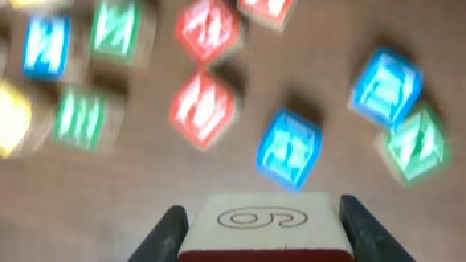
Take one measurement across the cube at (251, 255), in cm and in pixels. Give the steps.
Actual span: about 2.8 cm
Edges: (179, 255), (352, 255)
Apparent span = 352 - 179 = 173 px
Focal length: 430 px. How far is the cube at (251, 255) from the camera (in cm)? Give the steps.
Depth = focal length * actual span / apparent span = 430 * 2.8 / 173 = 7.0 cm
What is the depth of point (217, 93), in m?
0.25
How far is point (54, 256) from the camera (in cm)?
29.3
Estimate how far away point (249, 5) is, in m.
0.26
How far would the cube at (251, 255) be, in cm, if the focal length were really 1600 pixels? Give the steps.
Depth = focal length * actual span / apparent span = 1600 * 2.8 / 173 = 25.9 cm
